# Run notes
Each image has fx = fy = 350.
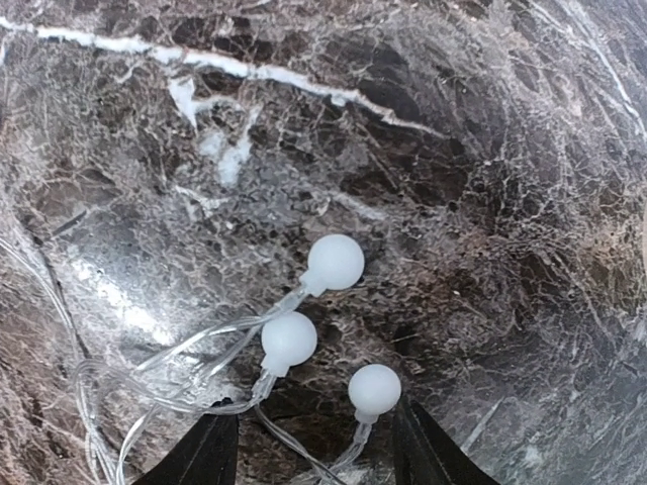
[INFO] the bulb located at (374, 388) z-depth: 10 cm.
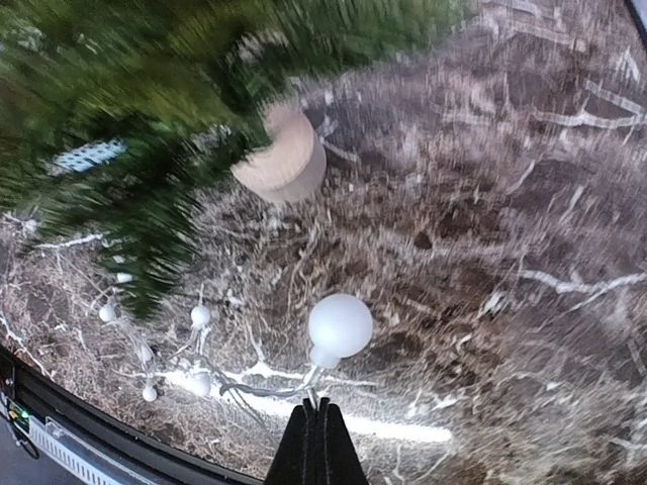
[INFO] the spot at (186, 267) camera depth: 33 cm.
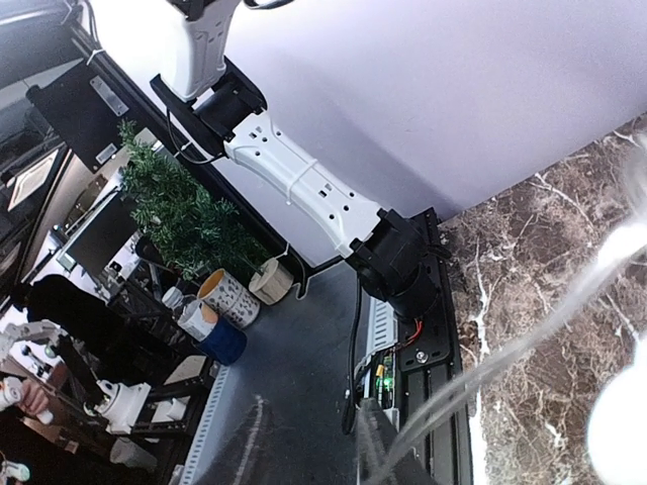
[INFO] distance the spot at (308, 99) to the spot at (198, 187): 27 cm.
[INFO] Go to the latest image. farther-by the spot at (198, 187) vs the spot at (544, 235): 25 cm.
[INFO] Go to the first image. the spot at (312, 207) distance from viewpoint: 10 cm.
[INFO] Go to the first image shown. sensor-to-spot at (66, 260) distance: 10 cm.
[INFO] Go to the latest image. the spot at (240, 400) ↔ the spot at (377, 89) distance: 57 cm.
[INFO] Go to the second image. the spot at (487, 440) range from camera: 23 cm.
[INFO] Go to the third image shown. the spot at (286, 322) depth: 65 cm.
